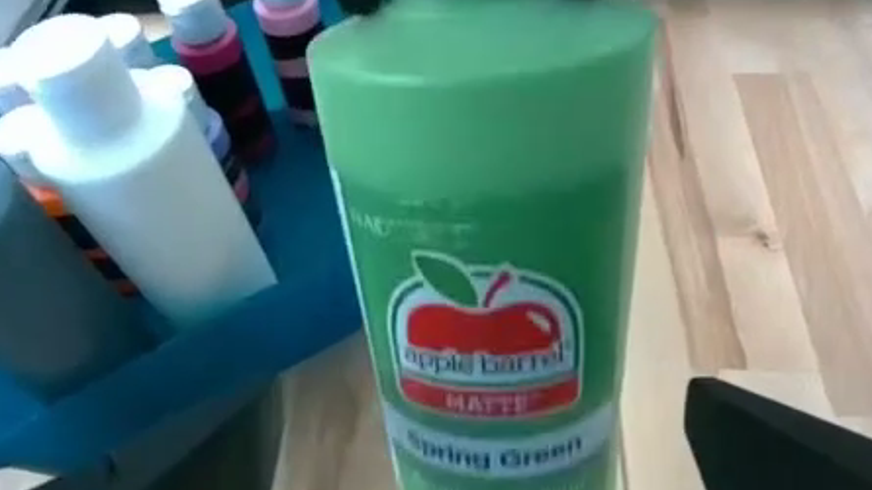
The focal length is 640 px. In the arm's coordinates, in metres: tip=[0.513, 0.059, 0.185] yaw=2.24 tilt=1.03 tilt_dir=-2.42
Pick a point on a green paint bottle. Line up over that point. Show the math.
Green paint bottle: at (483, 304)
Spot straight below the gripper: (487, 400)
Gap right in the image ≈ 0.001 m
Gap up in the image ≈ 0.001 m
Image right, in the arm's axes = (cos(yaw), sin(yaw)) = (cos(2.24), sin(2.24)) = (-0.620, 0.784)
Image up, in the arm's axes = (-sin(yaw), cos(yaw)) = (-0.784, -0.620)
Move = gap right × image right + gap up × image up = 0.001 × (-0.620, 0.784) + 0.001 × (-0.784, -0.620) = (-0.001, 0.000) m
Goal = tip + move = (0.513, 0.059) + (-0.001, 0.000) = (0.512, 0.059) m
Length of the move = √((-0.001)² + 0.000²) = 0.001 m
Lined up before moving (within 0.02 m)? 0.001 < 0.02, so yes
